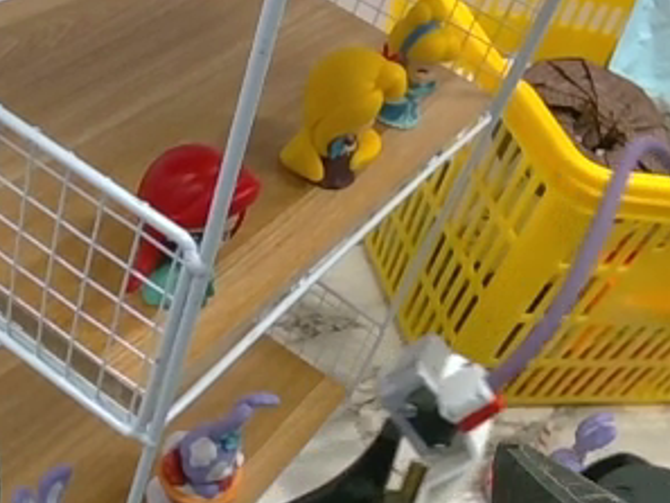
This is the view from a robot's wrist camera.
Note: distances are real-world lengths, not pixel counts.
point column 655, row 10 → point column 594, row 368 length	0.28 m
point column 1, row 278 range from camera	0.28 m
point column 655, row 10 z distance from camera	0.72 m
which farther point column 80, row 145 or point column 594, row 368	Point column 594, row 368
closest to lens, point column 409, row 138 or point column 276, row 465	Point column 409, row 138
